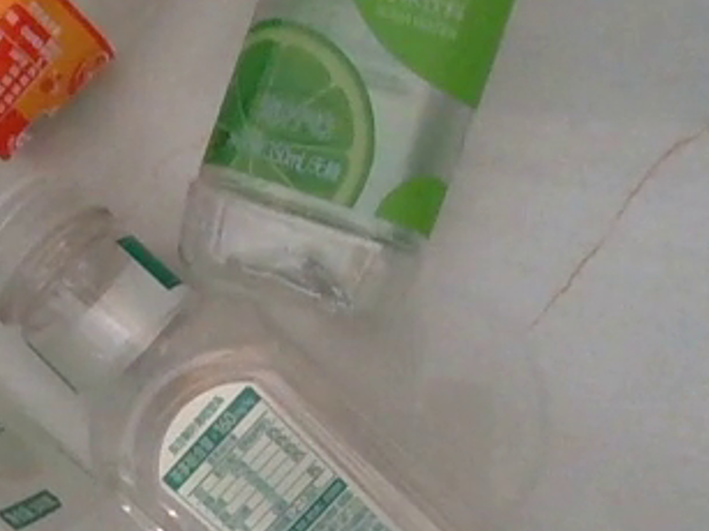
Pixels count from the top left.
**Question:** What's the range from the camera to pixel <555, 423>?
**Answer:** The camera sees pixel <555, 423> at a depth of 0.254 meters.

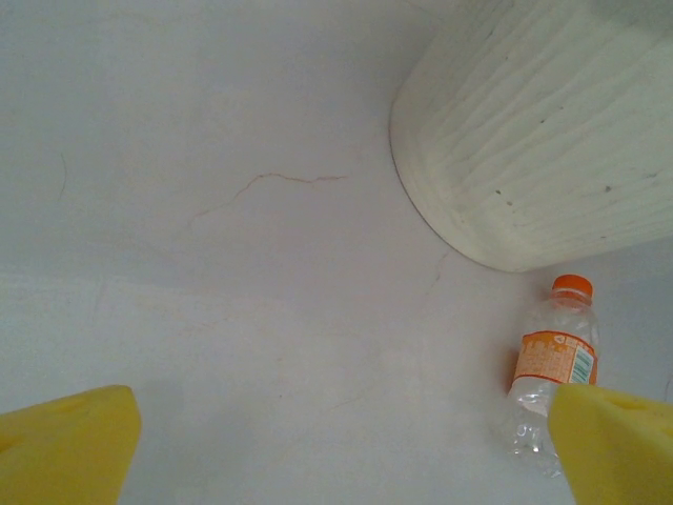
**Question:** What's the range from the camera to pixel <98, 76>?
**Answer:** The camera sees pixel <98, 76> at a depth of 0.272 meters.

